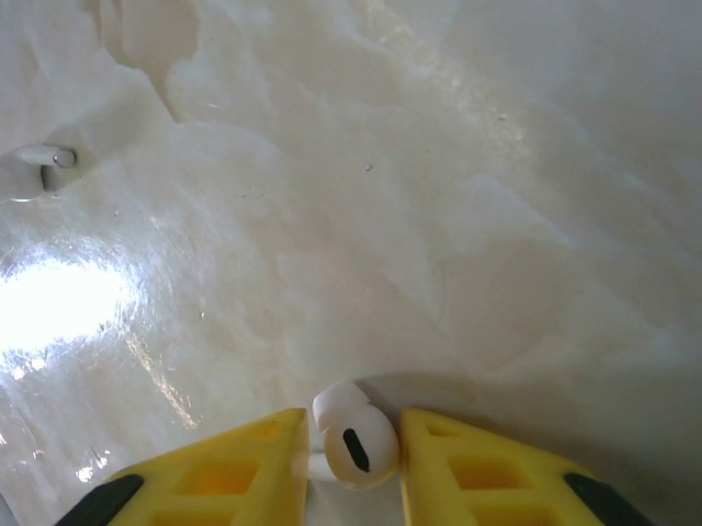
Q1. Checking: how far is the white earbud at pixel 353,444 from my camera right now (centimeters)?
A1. About 8.8 centimeters from the camera.

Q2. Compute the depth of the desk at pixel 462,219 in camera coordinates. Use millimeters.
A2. 77 millimeters from the camera.

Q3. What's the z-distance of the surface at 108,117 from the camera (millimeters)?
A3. 121 millimeters from the camera.

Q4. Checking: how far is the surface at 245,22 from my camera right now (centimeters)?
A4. Its depth is about 9.1 centimeters.

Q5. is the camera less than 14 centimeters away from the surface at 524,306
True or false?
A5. True.

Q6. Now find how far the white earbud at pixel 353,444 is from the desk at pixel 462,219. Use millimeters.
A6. ~50 millimeters

